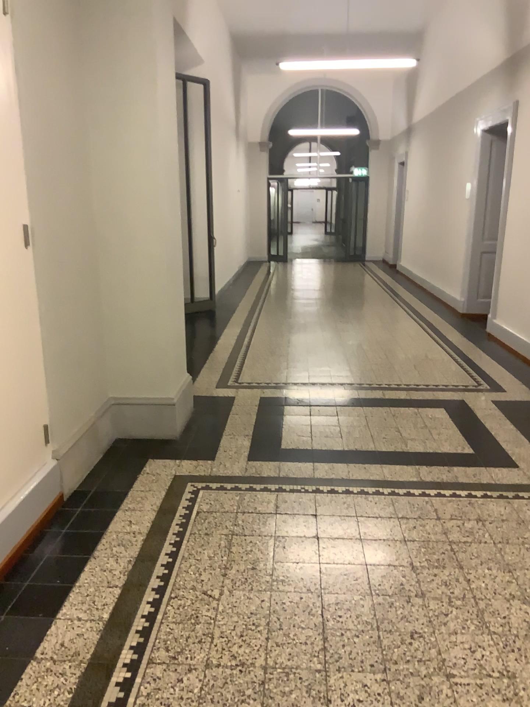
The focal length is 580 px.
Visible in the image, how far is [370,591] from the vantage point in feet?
7.72

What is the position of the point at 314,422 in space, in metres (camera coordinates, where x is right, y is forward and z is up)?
(0.36, 4.14, -0.54)

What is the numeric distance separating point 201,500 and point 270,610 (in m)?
0.92

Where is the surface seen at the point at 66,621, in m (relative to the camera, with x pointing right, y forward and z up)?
(-0.73, 2.17, -1.02)

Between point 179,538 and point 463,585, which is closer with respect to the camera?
point 463,585

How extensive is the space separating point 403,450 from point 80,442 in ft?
6.41

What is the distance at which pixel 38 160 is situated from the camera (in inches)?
107

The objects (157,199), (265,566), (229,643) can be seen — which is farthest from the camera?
(157,199)

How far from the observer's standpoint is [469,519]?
9.50 feet

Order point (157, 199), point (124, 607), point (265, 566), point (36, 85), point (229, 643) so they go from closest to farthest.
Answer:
point (229, 643) → point (124, 607) → point (265, 566) → point (36, 85) → point (157, 199)

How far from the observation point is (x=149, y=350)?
379cm

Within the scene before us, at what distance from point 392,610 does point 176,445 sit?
6.27 feet

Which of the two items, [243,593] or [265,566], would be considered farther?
[265,566]

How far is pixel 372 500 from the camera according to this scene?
308cm

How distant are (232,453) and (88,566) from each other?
1305 millimetres

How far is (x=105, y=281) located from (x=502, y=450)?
2718 millimetres

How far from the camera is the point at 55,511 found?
2.92 metres

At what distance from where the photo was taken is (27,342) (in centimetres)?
274

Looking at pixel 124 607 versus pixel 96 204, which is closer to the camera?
pixel 124 607

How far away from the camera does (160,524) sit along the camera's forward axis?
9.28 ft

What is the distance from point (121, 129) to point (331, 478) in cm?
238

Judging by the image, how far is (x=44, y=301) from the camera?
280 centimetres

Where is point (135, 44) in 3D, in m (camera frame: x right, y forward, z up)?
(-0.74, 3.35, 1.73)
